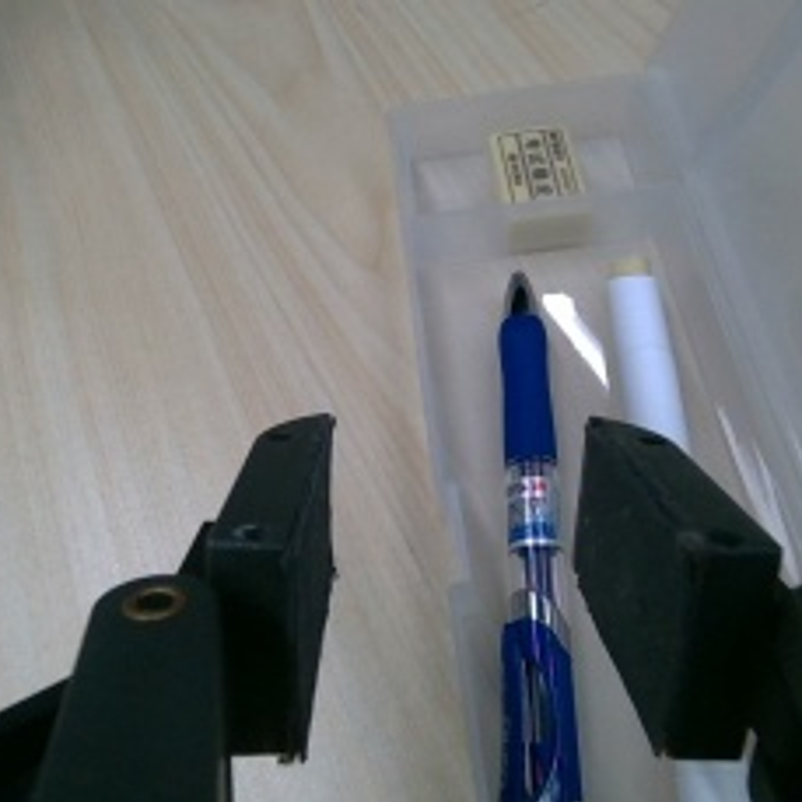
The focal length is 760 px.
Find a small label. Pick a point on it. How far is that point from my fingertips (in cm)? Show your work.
Where the fingertips would meet: at (440, 464), depth ≈ 11.2 cm
Small label: at (534, 166), depth ≈ 20.7 cm
Ahead = object depth - fingertip depth = 20.7 - 11.2 = 9.5 cm
Right of the fingertips ≈ 3.3 cm
Down from the fingertips ≈ -7.5 cm
Straight-line distance = √(ahead² + right² + down²) = √(9.5² + 3.3² + (-7.5)²) = 12.5 cm
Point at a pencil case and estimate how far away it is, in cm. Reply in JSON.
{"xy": [765, 285], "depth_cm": 16.9}
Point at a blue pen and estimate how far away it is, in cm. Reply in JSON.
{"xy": [534, 579], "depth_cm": 15.4}
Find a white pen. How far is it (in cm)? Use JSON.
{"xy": [653, 372], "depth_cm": 17.3}
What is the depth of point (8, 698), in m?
0.165
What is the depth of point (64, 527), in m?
0.183
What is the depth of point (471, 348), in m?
0.196
